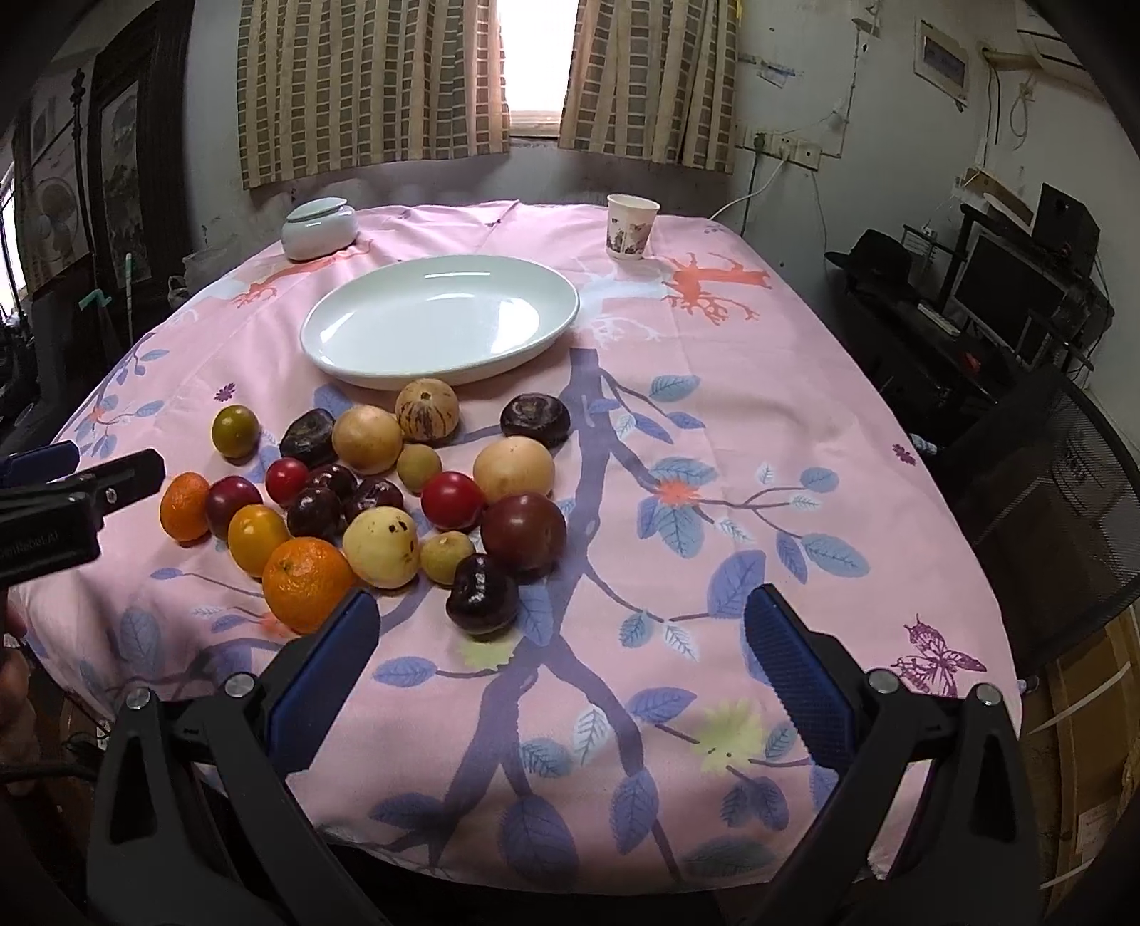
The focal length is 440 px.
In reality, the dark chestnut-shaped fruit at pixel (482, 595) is 3.1cm wide.
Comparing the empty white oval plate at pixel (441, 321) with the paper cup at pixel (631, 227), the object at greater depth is the paper cup.
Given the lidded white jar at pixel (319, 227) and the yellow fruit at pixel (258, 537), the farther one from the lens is the lidded white jar.
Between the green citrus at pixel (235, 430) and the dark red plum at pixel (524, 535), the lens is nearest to the dark red plum.
